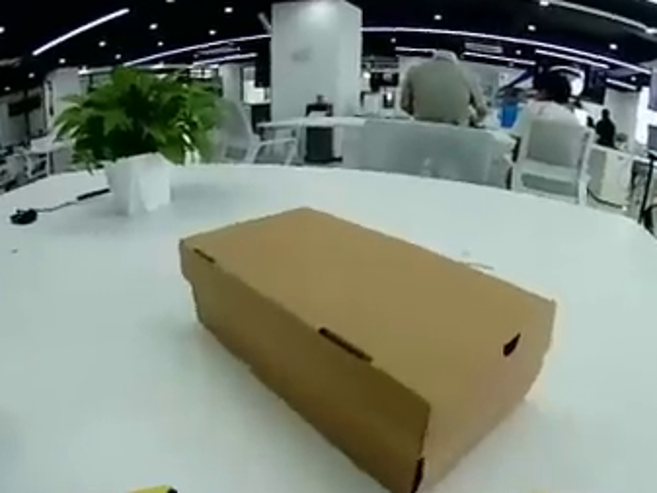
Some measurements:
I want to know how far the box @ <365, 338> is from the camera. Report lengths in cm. 22.0cm
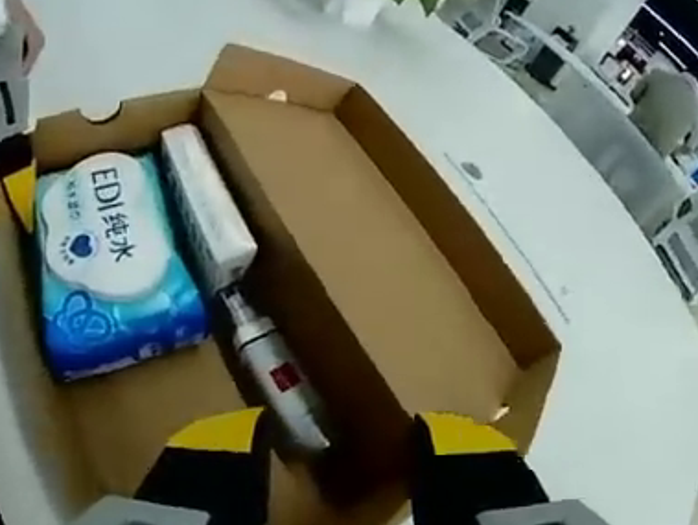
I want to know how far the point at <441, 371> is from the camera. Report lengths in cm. 21.9cm
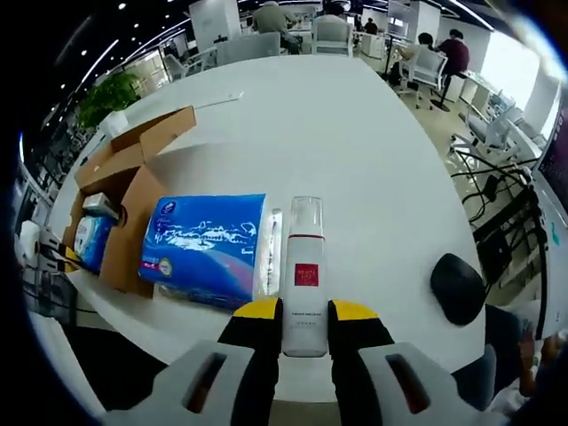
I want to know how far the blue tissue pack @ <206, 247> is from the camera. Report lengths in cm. 14.2cm
